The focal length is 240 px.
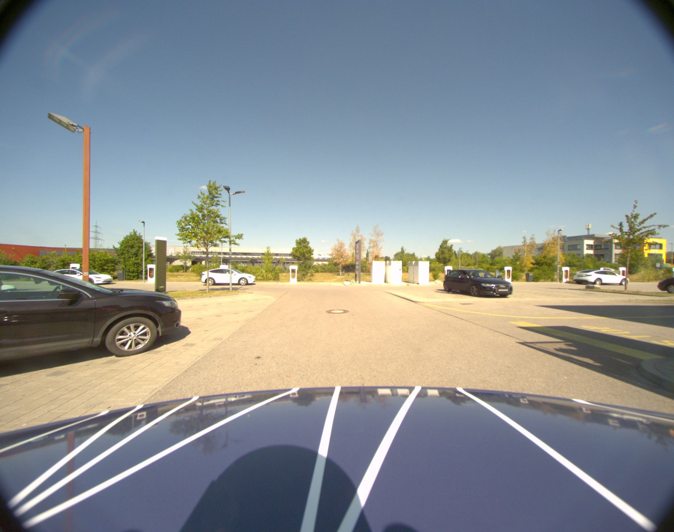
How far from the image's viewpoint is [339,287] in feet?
68.1

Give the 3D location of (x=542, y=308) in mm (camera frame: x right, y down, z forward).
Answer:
(7917, 1536, 9205)

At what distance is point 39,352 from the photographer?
3.38 m

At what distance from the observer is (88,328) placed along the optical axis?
3733mm

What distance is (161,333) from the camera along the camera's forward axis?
4482 mm

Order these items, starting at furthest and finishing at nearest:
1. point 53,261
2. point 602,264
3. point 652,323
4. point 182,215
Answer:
point 602,264, point 53,261, point 182,215, point 652,323

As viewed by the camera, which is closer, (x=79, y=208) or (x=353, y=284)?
(x=79, y=208)

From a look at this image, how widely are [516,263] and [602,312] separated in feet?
202

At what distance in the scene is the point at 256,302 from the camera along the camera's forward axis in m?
11.5

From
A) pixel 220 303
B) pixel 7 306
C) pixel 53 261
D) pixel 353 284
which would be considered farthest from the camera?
pixel 53 261

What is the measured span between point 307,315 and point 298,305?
97.3 inches

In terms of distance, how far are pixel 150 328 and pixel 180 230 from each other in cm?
959

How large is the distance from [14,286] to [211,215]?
1111 centimetres

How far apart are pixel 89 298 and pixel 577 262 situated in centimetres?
8997

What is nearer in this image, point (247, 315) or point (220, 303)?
point (247, 315)

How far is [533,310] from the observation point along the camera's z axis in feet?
28.7

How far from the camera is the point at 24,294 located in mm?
3389

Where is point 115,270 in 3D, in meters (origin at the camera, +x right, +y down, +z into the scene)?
(-24.92, 0.23, 26.50)

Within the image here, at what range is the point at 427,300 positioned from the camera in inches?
457

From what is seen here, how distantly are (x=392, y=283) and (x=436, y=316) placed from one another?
15.4m

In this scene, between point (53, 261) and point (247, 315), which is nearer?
point (247, 315)

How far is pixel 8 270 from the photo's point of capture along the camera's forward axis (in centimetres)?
2467

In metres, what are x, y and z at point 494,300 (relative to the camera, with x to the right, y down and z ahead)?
(7.16, 1.47, 10.82)
